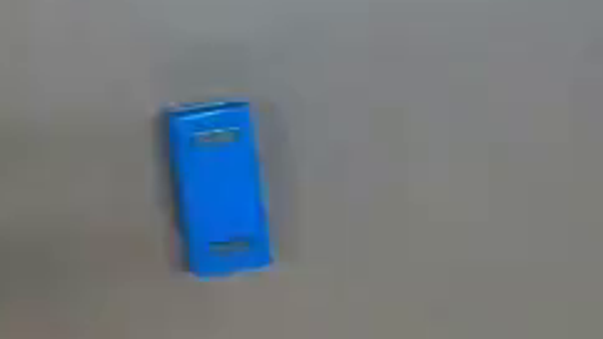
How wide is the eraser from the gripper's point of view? The width across the eraser works out to 2.3 inches.
